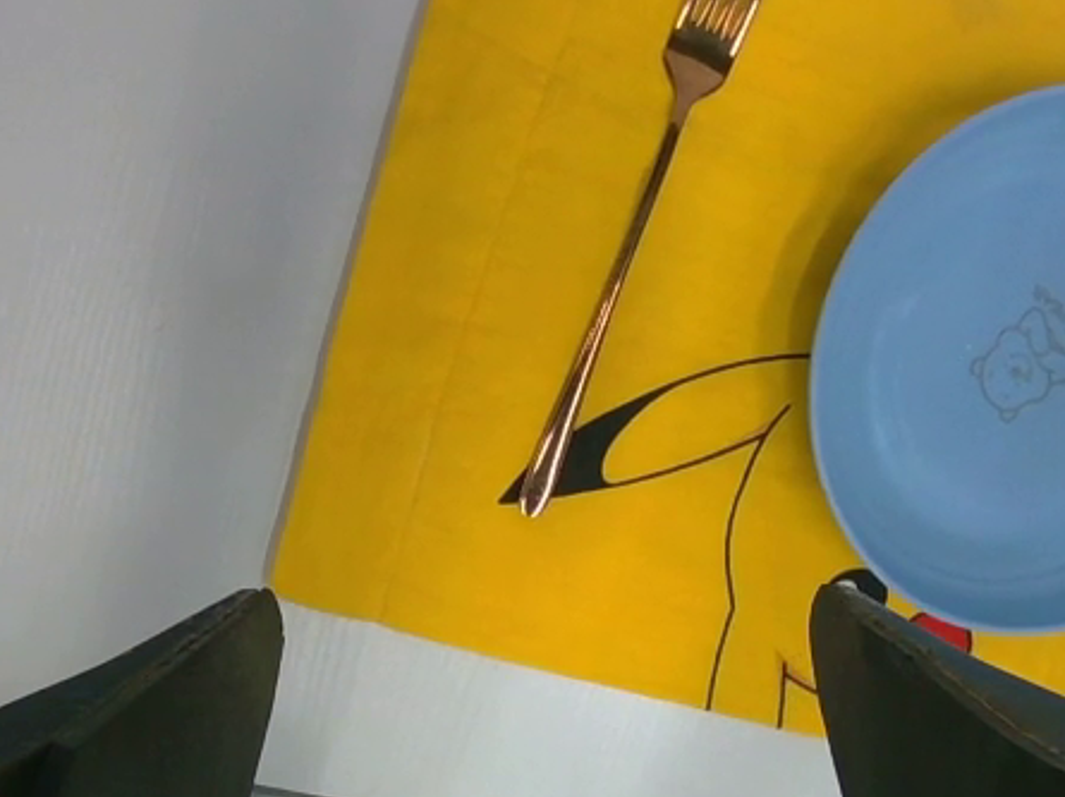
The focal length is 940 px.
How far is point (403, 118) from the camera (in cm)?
30.2
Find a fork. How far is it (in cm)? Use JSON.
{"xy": [719, 10], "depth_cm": 30.9}
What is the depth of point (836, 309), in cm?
32.5
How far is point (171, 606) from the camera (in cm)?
33.2
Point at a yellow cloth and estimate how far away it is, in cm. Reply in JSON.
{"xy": [659, 585], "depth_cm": 35.9}
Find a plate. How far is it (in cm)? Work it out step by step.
Pixel: (1054, 345)
Opposite edges: (1049, 89), (1049, 628)
Apparent size = 628 - 89 = 539 px
Physical size ≈ 19.7 cm
Depth = focal length × physical size / apparent size = 940 × 19.7 / 539 = 34.4 cm
